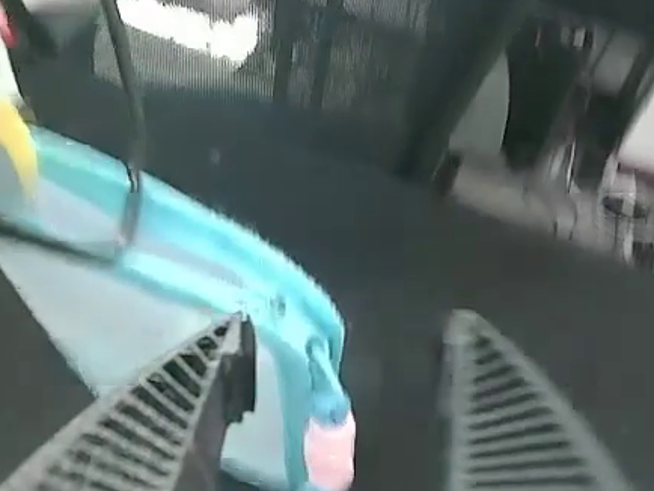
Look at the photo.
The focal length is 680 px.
### Looking at this photo, is pixel <323, 276> farther from the camera than pixel <86, 97>?
Options: No | Yes
No

### For this photo, is pixel <535, 440> or pixel <520, 235> closer to the camera?
Options: pixel <535, 440> | pixel <520, 235>
pixel <535, 440>

### What depth would a depth sensor at the camera report for pixel <540, 324>?
Options: 723mm | 418mm
418mm

### Pixel <598, 298> from pixel <86, 97>, distance?
Options: 408mm | 596mm
408mm

### Work out how far pixel <211, 184> is from the camera's viewpoint.
Options: 470mm | 940mm | 3764mm | 1881mm
470mm

### Estimate how far from the lens pixel <598, 298> is.
Options: 205mm | 436mm
436mm

